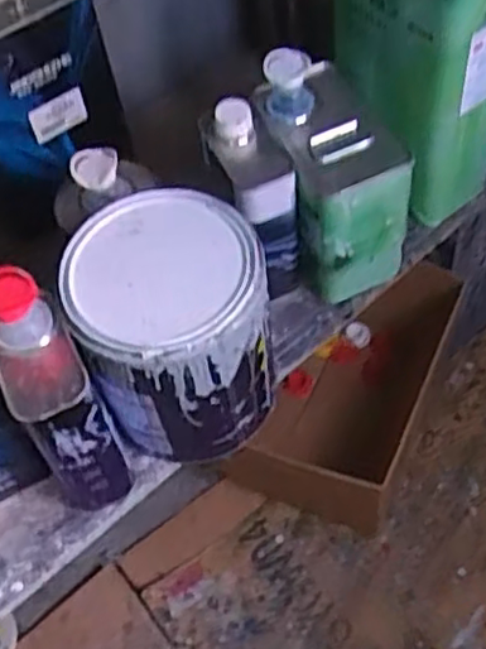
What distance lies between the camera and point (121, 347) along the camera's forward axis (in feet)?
1.967

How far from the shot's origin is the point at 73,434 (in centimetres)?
62.5

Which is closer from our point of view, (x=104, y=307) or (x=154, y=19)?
(x=104, y=307)

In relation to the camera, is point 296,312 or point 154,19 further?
point 154,19

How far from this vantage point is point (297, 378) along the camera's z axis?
116.6 cm

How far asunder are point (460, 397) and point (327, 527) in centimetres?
26.8

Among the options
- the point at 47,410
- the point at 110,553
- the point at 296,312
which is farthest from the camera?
the point at 110,553

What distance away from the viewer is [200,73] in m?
1.044

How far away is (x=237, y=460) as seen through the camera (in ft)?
3.636

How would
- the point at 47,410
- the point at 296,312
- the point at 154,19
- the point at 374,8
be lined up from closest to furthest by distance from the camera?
the point at 47,410, the point at 374,8, the point at 296,312, the point at 154,19

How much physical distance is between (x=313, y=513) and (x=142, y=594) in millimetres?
240

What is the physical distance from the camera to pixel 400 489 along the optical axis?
1.096 meters

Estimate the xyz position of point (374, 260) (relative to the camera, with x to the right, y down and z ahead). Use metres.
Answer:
(0.131, -0.064, 0.803)

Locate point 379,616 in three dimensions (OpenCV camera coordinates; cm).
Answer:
(16.8, 35.7, 101.2)

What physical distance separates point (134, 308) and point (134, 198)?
0.350ft

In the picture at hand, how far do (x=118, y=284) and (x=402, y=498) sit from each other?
23.89 inches

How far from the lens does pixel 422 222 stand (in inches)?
34.04

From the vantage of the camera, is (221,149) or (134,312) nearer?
(134,312)

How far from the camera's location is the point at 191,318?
23.83 inches

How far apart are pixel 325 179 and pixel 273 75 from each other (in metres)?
0.106

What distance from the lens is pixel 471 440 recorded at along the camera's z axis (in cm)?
112.1

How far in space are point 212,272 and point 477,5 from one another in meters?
0.310

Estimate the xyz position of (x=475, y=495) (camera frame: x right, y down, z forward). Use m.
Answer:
(0.309, 0.227, 1.081)
